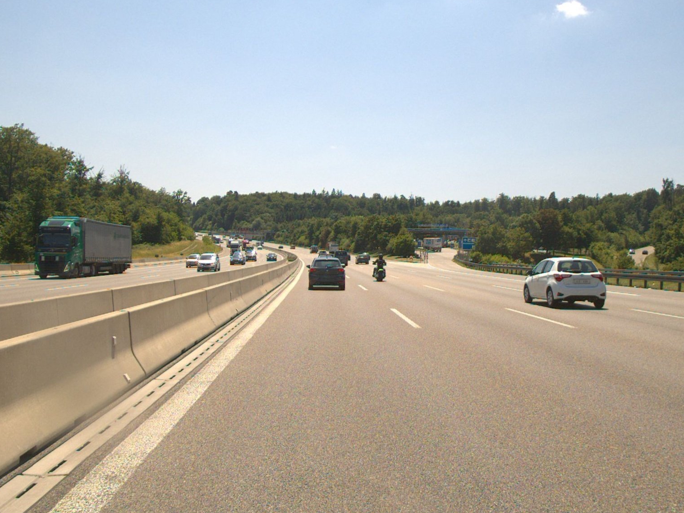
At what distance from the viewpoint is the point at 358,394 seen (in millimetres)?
8385

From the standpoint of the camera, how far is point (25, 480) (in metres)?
5.06

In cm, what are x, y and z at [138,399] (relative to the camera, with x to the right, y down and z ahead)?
(-228, 152, 812)

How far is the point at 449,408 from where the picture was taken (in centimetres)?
768

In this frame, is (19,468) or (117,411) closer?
(19,468)

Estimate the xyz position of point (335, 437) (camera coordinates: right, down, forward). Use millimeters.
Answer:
(-56, 1509, 6383)

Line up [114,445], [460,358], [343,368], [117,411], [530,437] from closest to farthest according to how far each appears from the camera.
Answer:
[114,445] < [530,437] < [117,411] < [343,368] < [460,358]

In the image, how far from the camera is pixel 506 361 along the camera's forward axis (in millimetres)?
11238

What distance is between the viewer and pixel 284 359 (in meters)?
11.4

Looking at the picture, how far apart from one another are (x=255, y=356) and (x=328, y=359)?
1187 millimetres

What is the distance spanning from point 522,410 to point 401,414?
50.4 inches

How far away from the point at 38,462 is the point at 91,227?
49739 mm

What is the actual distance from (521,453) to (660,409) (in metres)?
2.63

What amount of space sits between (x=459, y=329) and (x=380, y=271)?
91.0 feet

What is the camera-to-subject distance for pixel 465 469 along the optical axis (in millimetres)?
5391

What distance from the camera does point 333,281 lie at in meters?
31.7

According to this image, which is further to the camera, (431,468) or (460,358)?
(460,358)

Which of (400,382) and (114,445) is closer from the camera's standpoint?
(114,445)

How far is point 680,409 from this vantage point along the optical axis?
7660 mm

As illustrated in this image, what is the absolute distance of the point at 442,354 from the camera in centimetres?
1197

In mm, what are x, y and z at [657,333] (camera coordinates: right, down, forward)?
(6734, 1561, 15580)

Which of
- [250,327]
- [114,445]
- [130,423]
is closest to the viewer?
[114,445]

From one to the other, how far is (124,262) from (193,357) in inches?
2084
